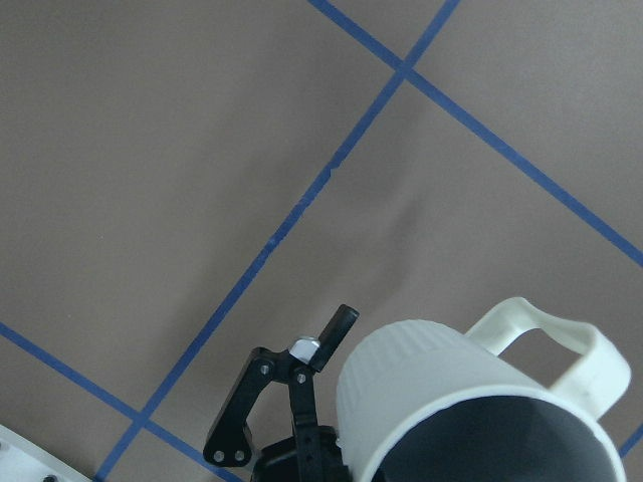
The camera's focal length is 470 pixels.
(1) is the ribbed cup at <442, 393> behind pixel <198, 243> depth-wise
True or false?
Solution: False.
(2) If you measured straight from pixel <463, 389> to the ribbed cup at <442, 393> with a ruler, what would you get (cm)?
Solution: It comes to 0.7 centimeters.
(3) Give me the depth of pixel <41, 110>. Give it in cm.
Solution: Around 39.4 centimeters.
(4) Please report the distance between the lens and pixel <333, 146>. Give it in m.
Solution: Its depth is about 0.402 meters.
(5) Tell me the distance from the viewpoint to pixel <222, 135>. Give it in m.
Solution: Depth: 0.399 meters.
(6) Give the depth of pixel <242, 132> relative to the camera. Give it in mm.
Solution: I'd estimate 399 millimeters.
